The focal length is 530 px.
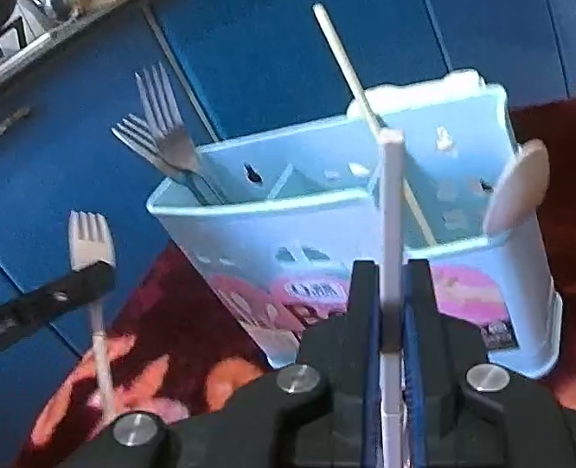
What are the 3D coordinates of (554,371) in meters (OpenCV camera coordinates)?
(0.136, 0.078, 0.249)

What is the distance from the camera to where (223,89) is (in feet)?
2.52

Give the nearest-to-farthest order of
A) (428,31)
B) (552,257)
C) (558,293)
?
(558,293) < (552,257) < (428,31)

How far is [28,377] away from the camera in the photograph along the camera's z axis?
748mm

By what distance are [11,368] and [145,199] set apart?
1.146 ft

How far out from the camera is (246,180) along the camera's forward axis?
319mm

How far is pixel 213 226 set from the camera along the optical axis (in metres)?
0.26

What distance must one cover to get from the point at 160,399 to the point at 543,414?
0.34 m

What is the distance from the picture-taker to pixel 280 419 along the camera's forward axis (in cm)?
7.3

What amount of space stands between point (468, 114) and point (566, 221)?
0.15 metres

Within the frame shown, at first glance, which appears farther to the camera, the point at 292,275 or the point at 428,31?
the point at 428,31

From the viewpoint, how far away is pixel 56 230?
712 mm

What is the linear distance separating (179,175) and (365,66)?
25.59 inches

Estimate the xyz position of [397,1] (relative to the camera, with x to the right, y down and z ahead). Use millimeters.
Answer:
(188, -413, 866)

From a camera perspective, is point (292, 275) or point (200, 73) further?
point (200, 73)

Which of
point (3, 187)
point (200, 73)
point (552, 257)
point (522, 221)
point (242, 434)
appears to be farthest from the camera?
point (200, 73)

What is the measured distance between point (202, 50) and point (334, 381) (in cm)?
72.1

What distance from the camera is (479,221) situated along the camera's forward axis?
0.863 feet

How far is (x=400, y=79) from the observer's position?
36.38 inches

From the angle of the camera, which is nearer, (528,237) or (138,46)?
(528,237)

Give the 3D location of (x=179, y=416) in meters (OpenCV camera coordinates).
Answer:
(-0.078, 0.128, 0.352)

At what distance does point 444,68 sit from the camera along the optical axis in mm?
971

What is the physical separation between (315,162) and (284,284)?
0.07 metres
